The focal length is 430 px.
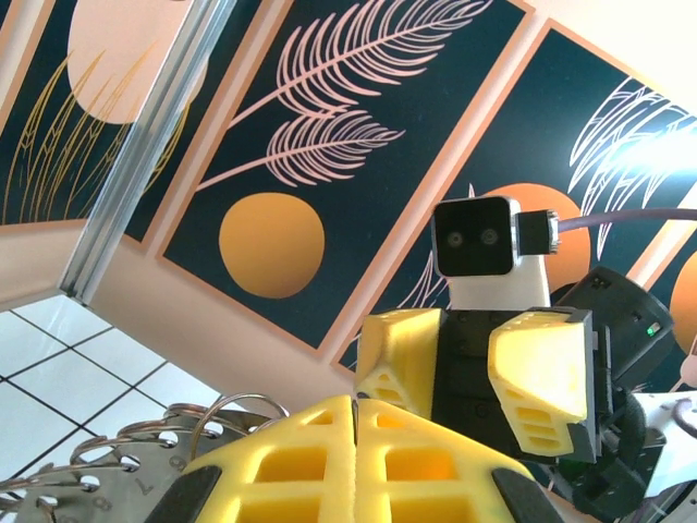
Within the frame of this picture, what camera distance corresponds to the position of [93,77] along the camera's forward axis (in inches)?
21.07

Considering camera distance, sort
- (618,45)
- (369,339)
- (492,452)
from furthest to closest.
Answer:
(618,45), (369,339), (492,452)

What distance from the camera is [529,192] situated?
66.2 cm

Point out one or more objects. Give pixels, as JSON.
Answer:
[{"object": "rings", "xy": [163, 447]}]

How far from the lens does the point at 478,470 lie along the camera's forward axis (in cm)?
6.3

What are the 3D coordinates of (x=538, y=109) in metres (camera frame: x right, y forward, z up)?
(0.288, 0.640, 0.231)

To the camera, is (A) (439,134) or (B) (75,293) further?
(B) (75,293)

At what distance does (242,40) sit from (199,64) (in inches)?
2.99

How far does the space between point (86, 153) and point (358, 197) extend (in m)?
0.398

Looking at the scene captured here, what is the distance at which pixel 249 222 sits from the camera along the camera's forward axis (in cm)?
70.9

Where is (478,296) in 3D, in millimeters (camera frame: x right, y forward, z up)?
(70, 228, -17)

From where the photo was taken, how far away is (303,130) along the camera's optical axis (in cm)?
67.7

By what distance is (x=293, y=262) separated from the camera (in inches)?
28.10

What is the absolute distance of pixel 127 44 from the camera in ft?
1.828

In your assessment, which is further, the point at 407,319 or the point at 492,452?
the point at 407,319

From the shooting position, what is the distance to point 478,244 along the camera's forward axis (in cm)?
22.6

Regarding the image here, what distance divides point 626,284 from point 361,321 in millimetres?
495

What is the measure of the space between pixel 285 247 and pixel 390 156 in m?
0.223
